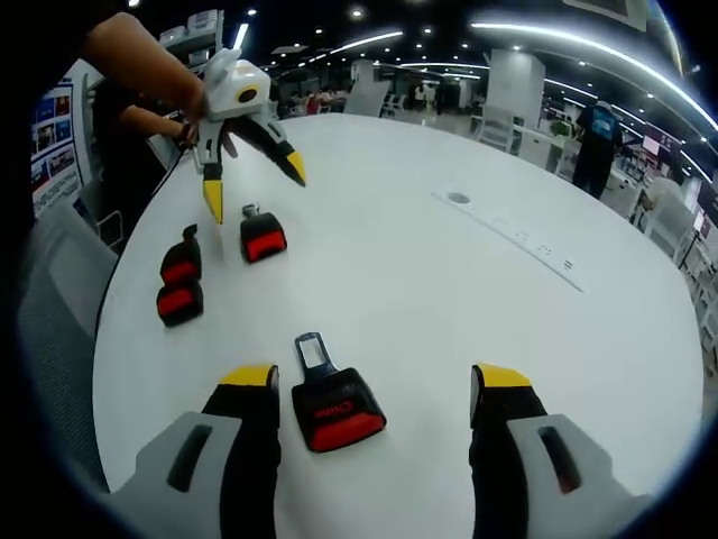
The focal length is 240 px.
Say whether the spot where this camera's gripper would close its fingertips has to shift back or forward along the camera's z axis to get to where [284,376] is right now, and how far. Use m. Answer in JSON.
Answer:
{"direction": "forward", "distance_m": 0.036}

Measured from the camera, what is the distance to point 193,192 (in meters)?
0.46

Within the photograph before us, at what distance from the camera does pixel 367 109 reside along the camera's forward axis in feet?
4.09

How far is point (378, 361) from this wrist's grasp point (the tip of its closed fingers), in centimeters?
5.3

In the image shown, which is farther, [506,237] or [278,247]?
[506,237]

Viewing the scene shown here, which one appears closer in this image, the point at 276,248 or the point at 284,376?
the point at 284,376

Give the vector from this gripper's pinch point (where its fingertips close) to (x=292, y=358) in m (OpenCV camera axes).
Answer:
(-0.063, 0.013, 0.049)

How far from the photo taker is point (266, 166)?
0.54 metres

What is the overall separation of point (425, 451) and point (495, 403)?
0.09m

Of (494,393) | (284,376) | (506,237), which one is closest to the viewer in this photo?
(494,393)

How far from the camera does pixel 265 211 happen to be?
0.36 m

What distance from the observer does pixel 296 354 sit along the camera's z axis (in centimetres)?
17.8

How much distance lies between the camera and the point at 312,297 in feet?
0.74

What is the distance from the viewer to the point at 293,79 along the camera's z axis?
4.26m

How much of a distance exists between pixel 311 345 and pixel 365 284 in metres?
0.08

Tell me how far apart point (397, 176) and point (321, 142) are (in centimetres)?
37.7

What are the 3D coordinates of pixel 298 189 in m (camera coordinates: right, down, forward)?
(-0.125, -0.146, 0.421)

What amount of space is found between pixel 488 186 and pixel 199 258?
558mm

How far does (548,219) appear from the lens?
1.262 ft

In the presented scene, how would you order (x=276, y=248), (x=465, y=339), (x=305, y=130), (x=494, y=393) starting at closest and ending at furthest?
(x=494, y=393), (x=465, y=339), (x=276, y=248), (x=305, y=130)

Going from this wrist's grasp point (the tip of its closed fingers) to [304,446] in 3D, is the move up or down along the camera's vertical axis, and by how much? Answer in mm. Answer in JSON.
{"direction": "down", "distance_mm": 59}

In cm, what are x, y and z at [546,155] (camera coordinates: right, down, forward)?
(203.5, -123.8, 185.3)

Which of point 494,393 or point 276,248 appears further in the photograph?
point 276,248

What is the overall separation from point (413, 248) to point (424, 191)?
0.19 meters

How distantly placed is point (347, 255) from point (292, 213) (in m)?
0.14

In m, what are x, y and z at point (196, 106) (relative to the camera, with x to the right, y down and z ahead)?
(-0.212, -0.202, 0.189)

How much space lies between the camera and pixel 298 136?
80.2 centimetres
